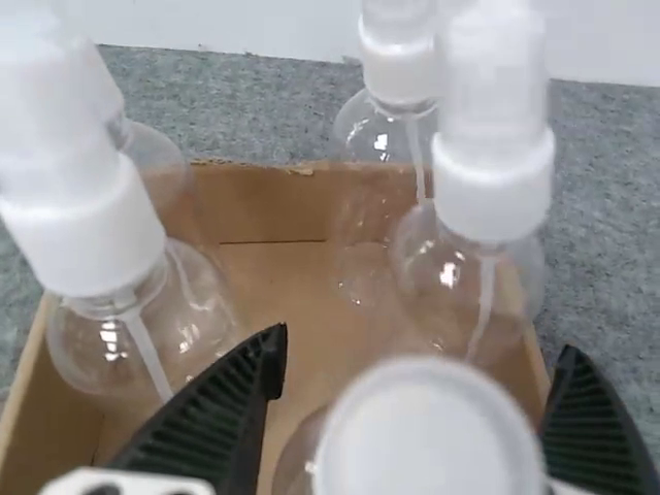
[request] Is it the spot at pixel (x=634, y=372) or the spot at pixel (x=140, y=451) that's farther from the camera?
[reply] the spot at pixel (x=634, y=372)
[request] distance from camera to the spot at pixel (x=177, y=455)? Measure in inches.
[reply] about 3.3 in
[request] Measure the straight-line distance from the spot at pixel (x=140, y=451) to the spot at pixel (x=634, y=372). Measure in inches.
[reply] about 8.3 in
